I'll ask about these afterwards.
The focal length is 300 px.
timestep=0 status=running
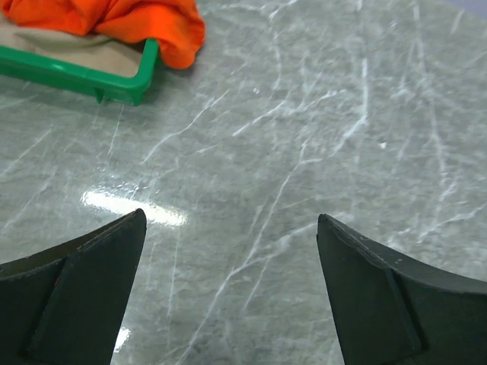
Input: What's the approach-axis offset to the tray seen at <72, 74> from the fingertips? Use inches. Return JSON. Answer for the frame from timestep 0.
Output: {"estimate_in": 6}
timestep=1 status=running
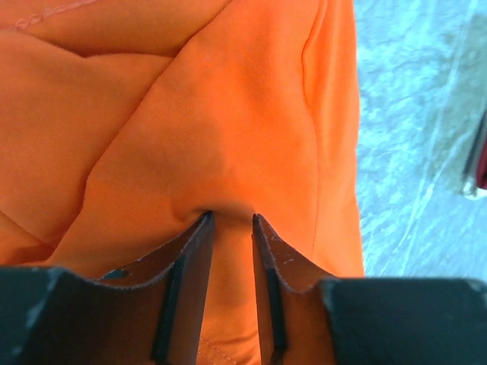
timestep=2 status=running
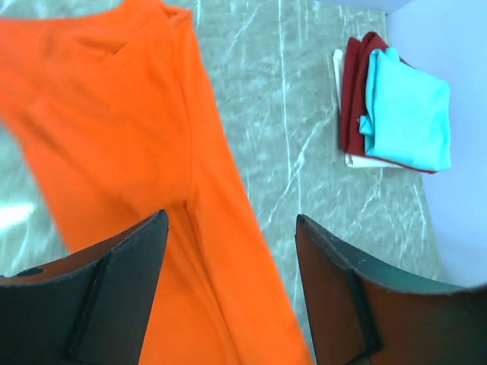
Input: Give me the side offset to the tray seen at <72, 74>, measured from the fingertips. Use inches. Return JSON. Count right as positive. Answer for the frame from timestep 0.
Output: {"right_in": -5}
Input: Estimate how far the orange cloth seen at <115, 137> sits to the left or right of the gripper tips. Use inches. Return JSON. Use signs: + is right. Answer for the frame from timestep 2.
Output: {"right_in": -5}
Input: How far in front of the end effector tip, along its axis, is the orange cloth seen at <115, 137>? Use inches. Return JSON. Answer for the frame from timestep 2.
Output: {"estimate_in": 6}
